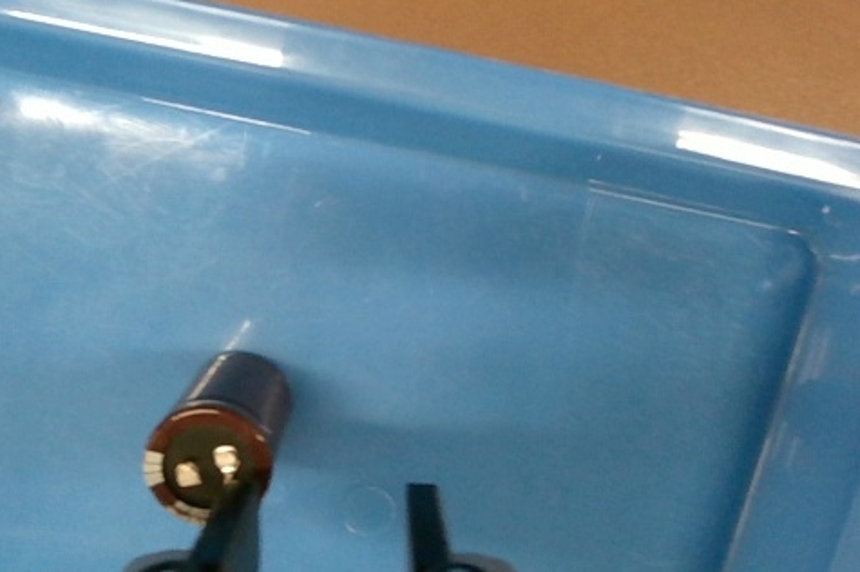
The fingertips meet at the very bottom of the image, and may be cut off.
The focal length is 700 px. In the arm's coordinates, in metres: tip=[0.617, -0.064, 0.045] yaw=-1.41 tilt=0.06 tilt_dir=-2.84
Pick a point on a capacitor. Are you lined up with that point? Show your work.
Capacitor: at (218, 426)
Spot straight below the gripper: (337, 466)
Error right in the picture ≈ -0.024 m
Error up in the picture ≈ 0.030 m
Picture right, in the arm's axes = (cos(yaw), sin(yaw)) = (cos(-1.41), sin(-1.41)) = (0.160, -0.987)
Picture up, in the arm's axes = (-sin(yaw), cos(yaw)) = (0.987, 0.160)
Move = error right * picture right + error up * picture up = -0.024 * (0.160, -0.987) + 0.030 * (0.987, 0.160) = (0.026, 0.028) m
Target = tip + move = (0.617, -0.064) + (0.026, 0.028) = (0.643, -0.036) m
Length of the move = sqrt(0.026^2 + 0.028^2) = 0.038 m
Lined up (within 0.02 m)? 0.038 >= 0.02, so no
